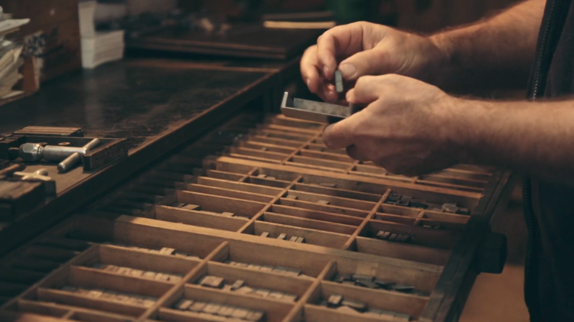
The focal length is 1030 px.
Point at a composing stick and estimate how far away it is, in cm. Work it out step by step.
Location: (314, 110)
Endpoints: (281, 106), (350, 115)
Span in the image = sqrt((350 - 281)**2 + (115 - 106)**2) = 70 px
Real span ~ 7.2 cm
Distance from the camera = focal length * real span / span in the image = 1030 * 7.2 / 70 = 105.9 cm
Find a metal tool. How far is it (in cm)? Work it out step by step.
Location: (56, 153)
Endpoints: (18, 154), (99, 143)
Span in the image = sqrt((99 - 18)**2 + (154 - 143)**2) = 82 px
Real span ~ 8.1 cm
Distance from the camera = focal length * real span / span in the image = 1030 * 8.1 / 82 = 101.7 cm
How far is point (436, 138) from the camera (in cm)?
97.0
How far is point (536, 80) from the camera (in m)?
1.063
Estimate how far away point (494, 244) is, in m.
1.037
